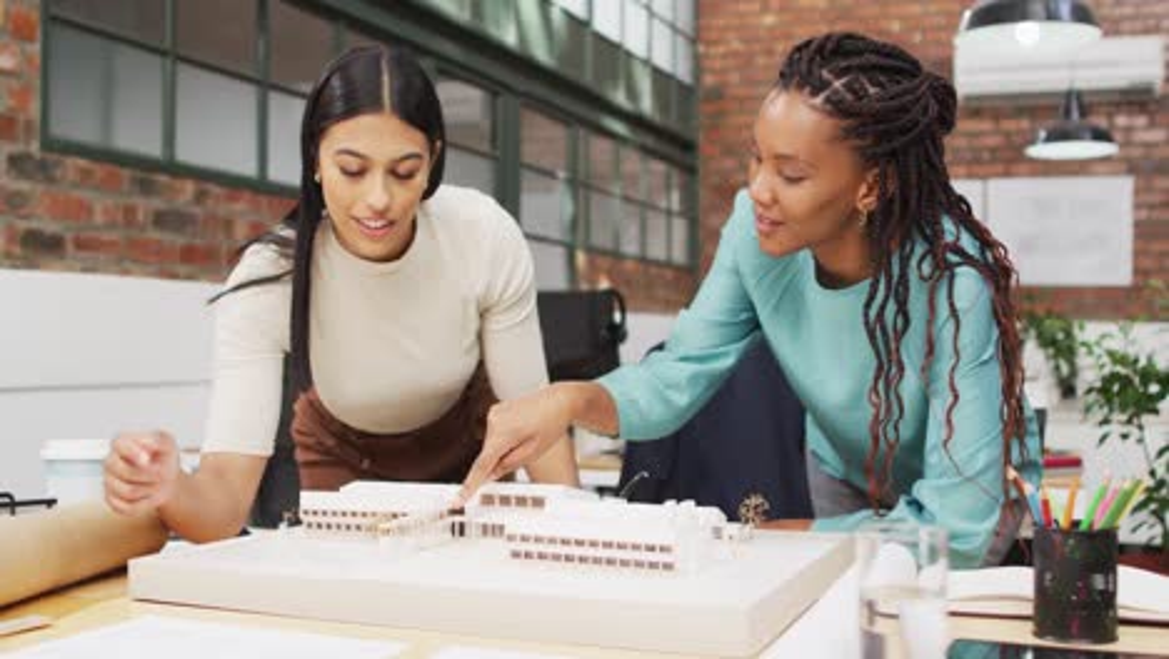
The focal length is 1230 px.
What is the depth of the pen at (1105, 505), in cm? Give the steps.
Edges: (1120, 486), (1089, 529)
True size across the line of sight ~ 4.5 cm
Size in pixels = sqrt((1120 - 1089)**2 + (529 - 486)**2) = 53 px
Depth = focal length * true size / size in pixels = 1230 * 4.5 / 53 = 104.4 cm
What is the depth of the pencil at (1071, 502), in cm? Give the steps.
Edges: (1076, 480), (1064, 529)
True size across the line of sight ~ 4.4 cm
Size in pixels = sqrt((1076 - 1064)**2 + (529 - 480)**2) = 50 px
Depth = focal length * true size / size in pixels = 1230 * 4.4 / 50 = 108.2 cm
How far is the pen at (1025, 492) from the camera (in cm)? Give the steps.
Edges: (1011, 466), (1042, 524)
True size across the line of sight ~ 5.7 cm
Size in pixels = sqrt((1042 - 1011)**2 + (524 - 466)**2) = 66 px
Depth = focal length * true size / size in pixels = 1230 * 5.7 / 66 = 106.2 cm
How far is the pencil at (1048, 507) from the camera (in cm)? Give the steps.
Edges: (1043, 486), (1050, 528)
True size across the line of sight ~ 3.8 cm
Size in pixels = sqrt((1050 - 1043)**2 + (528 - 486)**2) = 43 px
Depth = focal length * true size / size in pixels = 1230 * 3.8 / 43 = 108.7 cm
